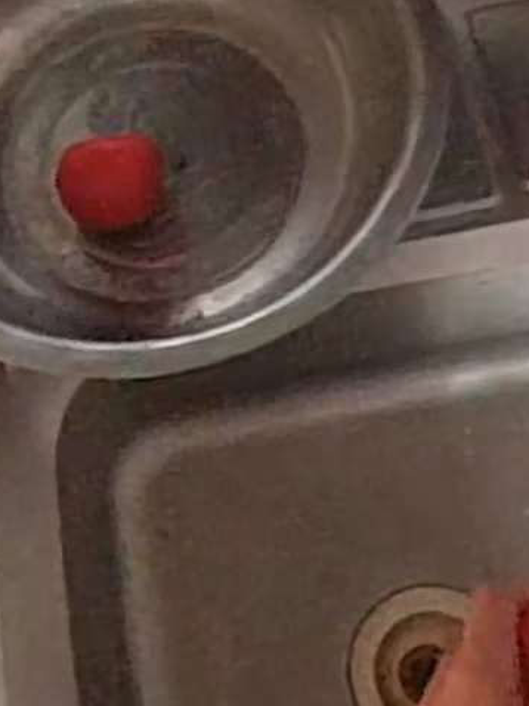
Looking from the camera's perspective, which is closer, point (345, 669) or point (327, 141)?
point (327, 141)

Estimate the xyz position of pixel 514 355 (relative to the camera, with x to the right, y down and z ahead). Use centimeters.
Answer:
(18.1, 0.1, 81.8)

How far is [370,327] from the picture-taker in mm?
823

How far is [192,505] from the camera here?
79.1cm

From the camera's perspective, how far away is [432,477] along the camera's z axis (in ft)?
2.665

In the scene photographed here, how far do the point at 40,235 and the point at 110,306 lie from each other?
8.3cm

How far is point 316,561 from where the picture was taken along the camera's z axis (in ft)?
2.614

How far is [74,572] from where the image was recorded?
0.747 meters

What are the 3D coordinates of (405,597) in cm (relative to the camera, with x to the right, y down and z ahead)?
(9.7, 16.8, 78.9)

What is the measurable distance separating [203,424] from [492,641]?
0.374 metres

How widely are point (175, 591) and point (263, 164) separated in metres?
0.293

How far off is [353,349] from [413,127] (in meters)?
0.258

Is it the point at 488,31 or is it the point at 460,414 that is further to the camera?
the point at 460,414

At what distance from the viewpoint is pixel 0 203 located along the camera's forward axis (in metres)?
0.696

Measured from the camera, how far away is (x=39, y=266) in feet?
2.343

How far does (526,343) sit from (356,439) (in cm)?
14.1

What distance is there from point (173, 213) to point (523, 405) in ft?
0.961

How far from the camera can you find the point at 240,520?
797 mm

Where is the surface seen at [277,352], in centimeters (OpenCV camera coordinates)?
(0.9, -0.1, 82.4)

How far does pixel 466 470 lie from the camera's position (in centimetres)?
81.1

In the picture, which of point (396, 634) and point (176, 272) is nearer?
point (176, 272)
